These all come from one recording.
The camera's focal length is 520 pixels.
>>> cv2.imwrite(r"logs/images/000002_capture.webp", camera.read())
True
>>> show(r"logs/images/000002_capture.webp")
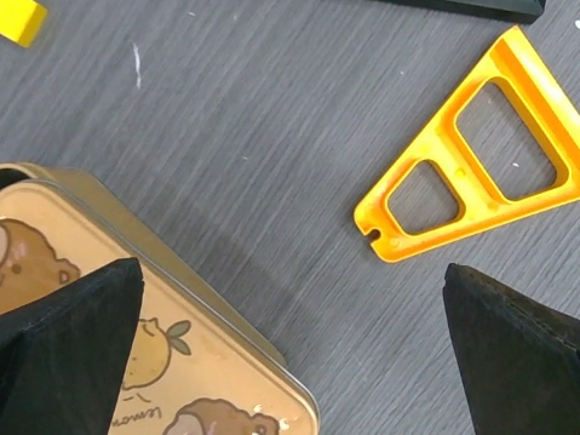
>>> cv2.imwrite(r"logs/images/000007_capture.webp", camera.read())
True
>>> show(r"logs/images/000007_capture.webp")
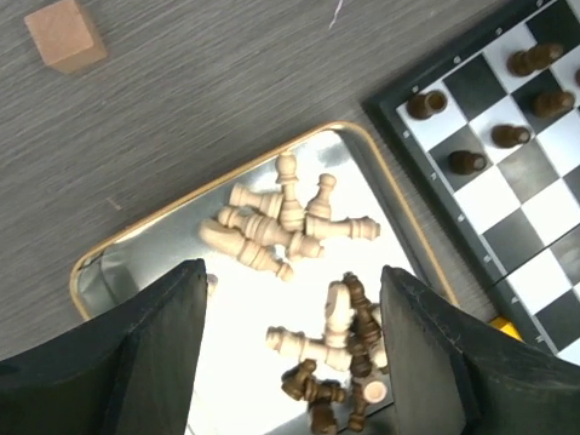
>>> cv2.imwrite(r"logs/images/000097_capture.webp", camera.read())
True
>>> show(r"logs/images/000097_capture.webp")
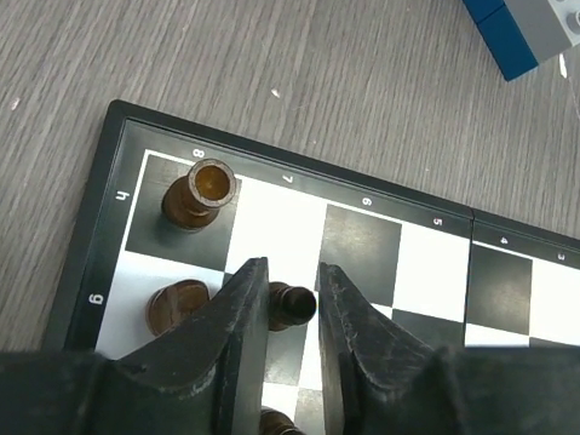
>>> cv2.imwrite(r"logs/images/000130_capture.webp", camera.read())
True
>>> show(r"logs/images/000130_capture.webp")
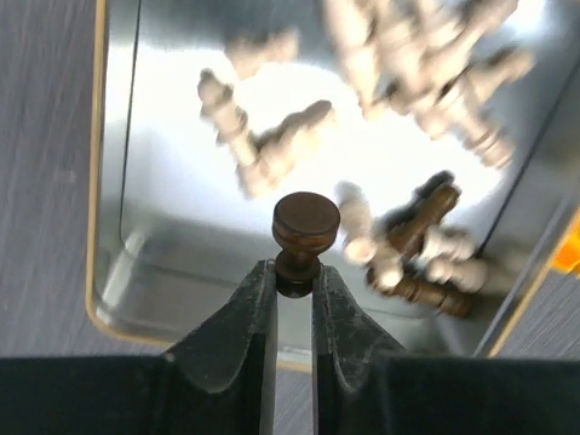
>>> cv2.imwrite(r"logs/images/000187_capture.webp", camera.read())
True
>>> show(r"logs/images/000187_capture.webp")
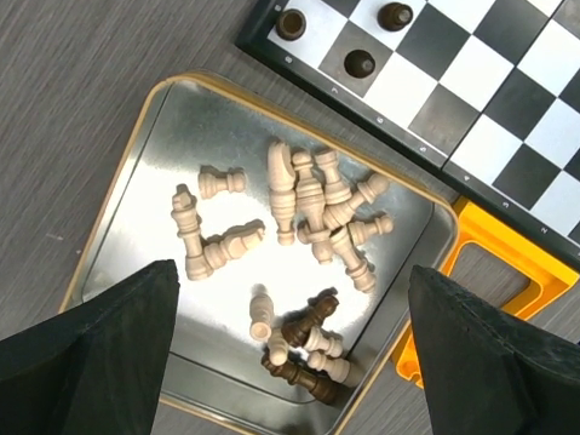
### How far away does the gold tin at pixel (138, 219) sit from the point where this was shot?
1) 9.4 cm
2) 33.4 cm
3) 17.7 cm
2

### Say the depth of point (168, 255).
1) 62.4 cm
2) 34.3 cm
2

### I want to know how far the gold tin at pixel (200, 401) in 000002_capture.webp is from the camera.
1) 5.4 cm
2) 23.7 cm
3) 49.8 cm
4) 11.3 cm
2

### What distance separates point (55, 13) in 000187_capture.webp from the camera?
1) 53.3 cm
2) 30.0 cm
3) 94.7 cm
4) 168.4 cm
2

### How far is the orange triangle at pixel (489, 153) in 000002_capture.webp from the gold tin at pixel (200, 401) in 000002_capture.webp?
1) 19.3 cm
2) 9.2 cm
1

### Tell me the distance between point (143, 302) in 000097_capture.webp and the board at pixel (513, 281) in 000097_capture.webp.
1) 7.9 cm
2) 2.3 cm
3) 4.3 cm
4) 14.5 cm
4

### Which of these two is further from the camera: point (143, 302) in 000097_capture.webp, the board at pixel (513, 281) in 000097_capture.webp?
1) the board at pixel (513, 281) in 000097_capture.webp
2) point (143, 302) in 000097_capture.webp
1

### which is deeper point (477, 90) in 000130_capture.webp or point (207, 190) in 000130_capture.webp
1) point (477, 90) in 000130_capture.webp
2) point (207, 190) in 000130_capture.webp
2

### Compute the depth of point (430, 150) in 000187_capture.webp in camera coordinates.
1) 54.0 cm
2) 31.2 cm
2

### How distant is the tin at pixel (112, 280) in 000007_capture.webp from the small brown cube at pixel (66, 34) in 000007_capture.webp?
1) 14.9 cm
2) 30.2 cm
1

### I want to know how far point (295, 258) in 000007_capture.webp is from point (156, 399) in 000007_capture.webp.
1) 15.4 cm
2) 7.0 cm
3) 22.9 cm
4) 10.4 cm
3

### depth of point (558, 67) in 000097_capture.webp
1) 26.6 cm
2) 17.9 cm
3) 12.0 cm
1

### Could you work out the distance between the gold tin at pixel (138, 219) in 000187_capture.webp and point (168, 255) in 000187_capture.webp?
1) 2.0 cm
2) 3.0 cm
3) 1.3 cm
2

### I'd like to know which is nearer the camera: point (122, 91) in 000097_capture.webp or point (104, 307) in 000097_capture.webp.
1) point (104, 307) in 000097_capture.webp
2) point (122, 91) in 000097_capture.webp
1

